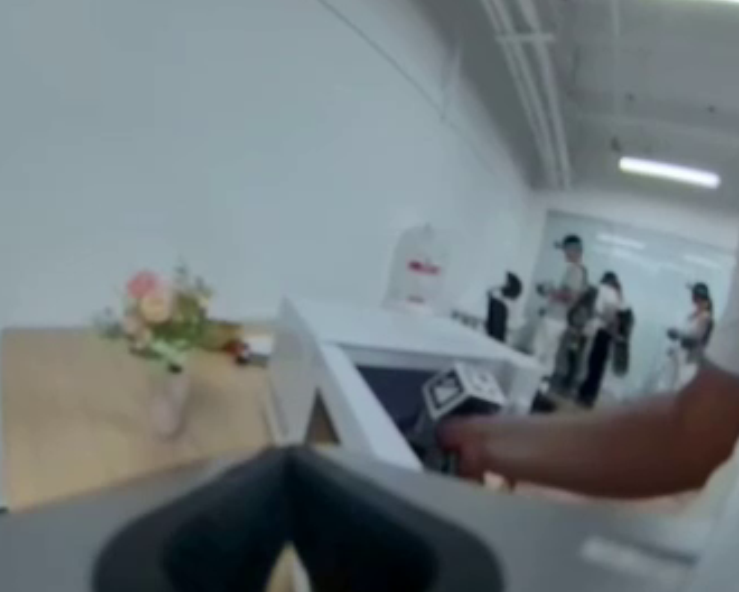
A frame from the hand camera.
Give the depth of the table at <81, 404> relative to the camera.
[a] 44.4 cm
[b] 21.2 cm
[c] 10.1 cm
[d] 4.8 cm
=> a
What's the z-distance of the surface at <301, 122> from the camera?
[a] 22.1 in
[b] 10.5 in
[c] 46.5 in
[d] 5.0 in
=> c
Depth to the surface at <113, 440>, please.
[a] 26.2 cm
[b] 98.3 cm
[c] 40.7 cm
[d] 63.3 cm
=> c
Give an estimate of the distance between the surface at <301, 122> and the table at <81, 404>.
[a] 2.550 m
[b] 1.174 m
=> b
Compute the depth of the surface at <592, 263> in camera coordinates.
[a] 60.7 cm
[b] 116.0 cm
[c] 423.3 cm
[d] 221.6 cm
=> c
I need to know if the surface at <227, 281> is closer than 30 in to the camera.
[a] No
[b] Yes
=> a
